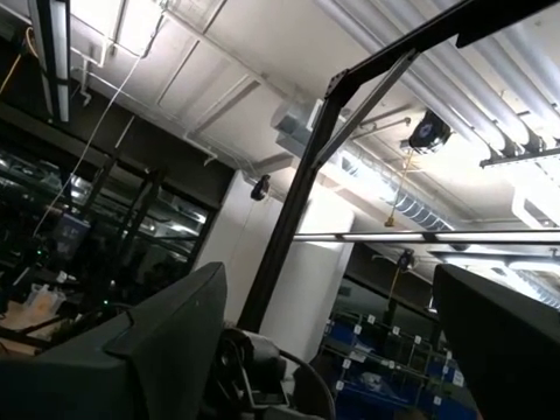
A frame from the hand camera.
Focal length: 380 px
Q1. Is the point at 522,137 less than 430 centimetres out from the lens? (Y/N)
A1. Y

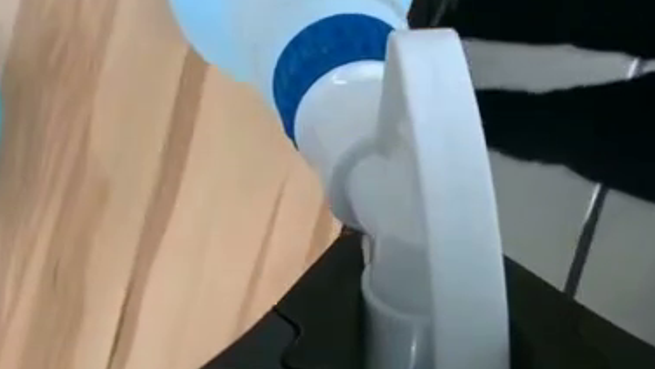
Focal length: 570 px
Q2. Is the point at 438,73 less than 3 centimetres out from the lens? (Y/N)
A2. N

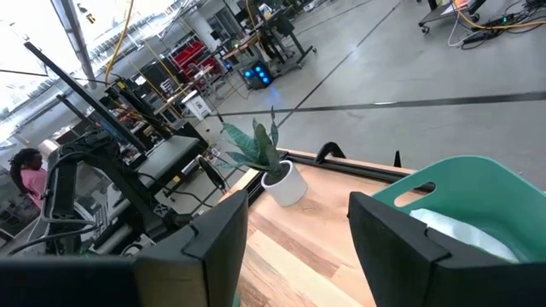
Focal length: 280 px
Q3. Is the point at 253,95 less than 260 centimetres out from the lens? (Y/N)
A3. N

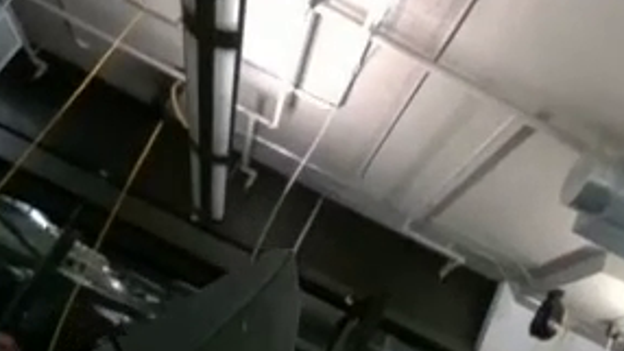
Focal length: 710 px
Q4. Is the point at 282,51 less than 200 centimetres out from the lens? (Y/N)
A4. N

